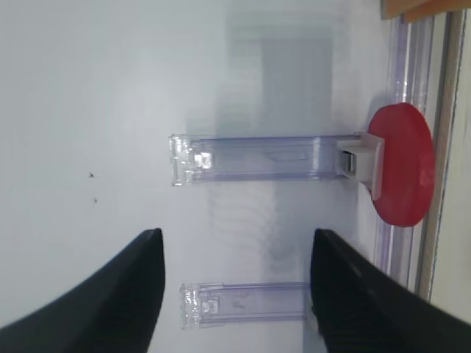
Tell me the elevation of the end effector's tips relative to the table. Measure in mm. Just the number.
162

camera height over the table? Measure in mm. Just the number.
273

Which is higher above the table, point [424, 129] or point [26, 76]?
point [424, 129]

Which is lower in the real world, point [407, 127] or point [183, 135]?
point [183, 135]

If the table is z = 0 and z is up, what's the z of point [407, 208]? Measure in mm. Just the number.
73

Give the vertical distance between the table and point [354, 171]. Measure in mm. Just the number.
34

